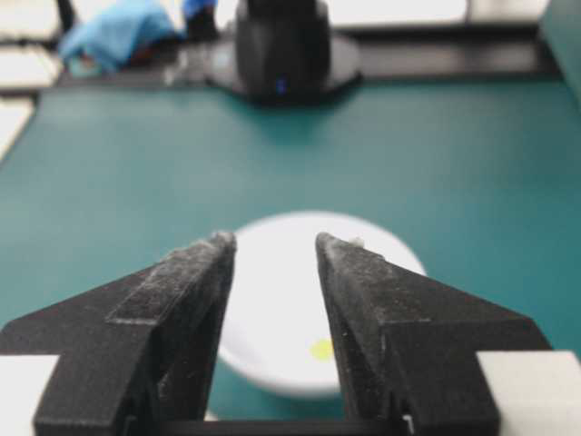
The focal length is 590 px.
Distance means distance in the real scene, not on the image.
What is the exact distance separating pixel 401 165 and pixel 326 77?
0.594ft

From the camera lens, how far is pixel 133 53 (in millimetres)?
803

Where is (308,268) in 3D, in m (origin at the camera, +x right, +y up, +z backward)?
(0.017, -0.033, -0.473)

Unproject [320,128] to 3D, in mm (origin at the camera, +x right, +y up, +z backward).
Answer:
(39, 115, -689)

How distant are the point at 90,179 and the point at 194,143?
122 mm

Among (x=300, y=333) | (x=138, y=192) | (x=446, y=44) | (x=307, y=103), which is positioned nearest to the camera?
(x=300, y=333)

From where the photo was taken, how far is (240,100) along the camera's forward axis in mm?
744

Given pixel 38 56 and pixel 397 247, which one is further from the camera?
pixel 38 56

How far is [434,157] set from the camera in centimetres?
63.7

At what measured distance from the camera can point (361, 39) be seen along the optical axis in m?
0.883

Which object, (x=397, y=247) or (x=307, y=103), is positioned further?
(x=307, y=103)

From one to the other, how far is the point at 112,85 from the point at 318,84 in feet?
0.887

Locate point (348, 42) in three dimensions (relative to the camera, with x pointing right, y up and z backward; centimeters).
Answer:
(8.6, 25.8, -82.3)

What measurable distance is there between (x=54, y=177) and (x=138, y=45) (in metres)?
0.268

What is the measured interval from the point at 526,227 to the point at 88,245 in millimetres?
401

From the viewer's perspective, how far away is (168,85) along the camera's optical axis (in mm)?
767

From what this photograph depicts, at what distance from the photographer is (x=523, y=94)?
0.748m

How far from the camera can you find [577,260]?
0.508m

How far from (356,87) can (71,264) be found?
17.16 inches

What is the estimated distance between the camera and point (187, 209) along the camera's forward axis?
57.3cm

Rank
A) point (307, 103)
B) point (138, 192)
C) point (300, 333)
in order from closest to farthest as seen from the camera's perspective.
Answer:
1. point (300, 333)
2. point (138, 192)
3. point (307, 103)

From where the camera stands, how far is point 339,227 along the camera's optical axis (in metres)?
0.466

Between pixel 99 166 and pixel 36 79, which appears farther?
pixel 36 79
